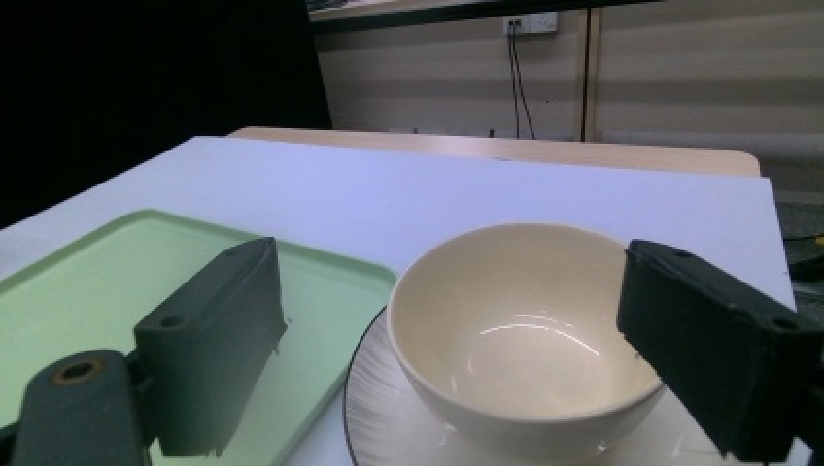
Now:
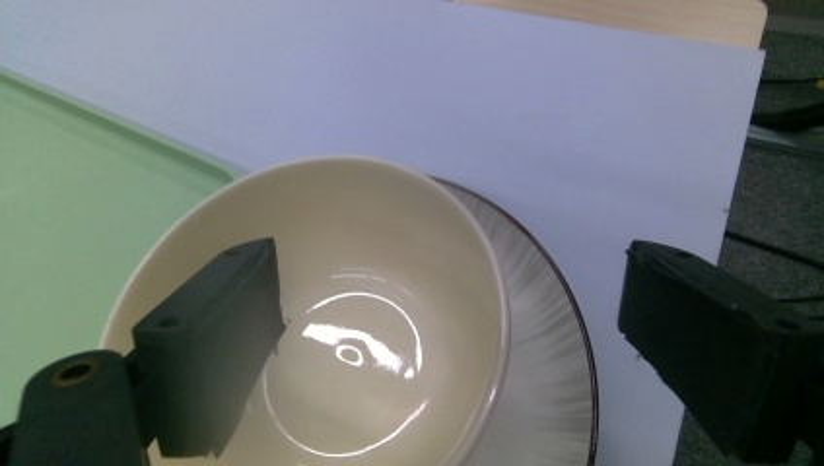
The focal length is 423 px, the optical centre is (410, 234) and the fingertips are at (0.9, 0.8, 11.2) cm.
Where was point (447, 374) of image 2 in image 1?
[616, 378]
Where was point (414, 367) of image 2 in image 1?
[590, 377]
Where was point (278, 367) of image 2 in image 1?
[468, 382]
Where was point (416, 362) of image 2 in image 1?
[591, 373]
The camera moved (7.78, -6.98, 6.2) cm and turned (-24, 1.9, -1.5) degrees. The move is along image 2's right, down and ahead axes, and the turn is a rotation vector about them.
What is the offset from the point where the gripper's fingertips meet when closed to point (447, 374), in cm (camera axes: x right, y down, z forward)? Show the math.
Same point in image 1: (616, 378)
Lens distortion: small
With the camera's turn undone = (616, 378) rotated by (24, -1.9, 1.5) degrees = (587, 200)
Disparity in y = 200 - 374 = -174 px
Pixels from centre = 200 - 234 = -34 px
Depth = (focal length * move down - pixels from centre * move ahead) / disparity = (423 * (-6.98) - (-34) * 6.2) / (-174) = (-2952.54 - (-210.8)) / (-174) = -2741.74 / (-174) = 15.8 cm
Right of the camera = (x - centre x) * depth / focal length = (447 - 410) * 15.8 / 423 = 1.4 cm
Down from the camera = (y - centre y) * depth / focal length = (374 - 234) * 15.8 / 423 = 5.2 cm
Offset = (right, down, depth) - fingertips = (1.4, 5.2, 15.8) - (0.9, 0.8, 11.2) = (0.5, 4.4, 4.6) cm
Between the fingers? no
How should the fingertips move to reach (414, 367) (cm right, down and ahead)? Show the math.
Same point in image 1: (590, 377)
Lens distortion: small
With the camera's turn undone = (590, 377) rotated by (24, -1.9, 1.5) degrees = (564, 198)
Disparity in y = 198 - 367 = -169 px
Pixels from centre = 198 - 234 = -36 px
Depth = (focal length * move down - pixels from centre * move ahead) / disparity = (423 * (-6.98) - (-36) * 6.2) / (-169) = (-2952.54 - (-223.2)) / (-169) = -2729.34 / (-169) = 16.1 cm
Right of the camera = (x - centre x) * depth / focal length = (414 - 410) * 16.1 / 423 = 0.2 cm
Down from the camera = (y - centre y) * depth / focal length = (367 - 234) * 16.1 / 423 = 5.1 cm
Offset = (right, down, depth) - fingertips = (0.2, 5.1, 16.1) - (0.9, 0.8, 11.2) = (-0.7, 4.3, 4.9) cm
Between the fingers? no
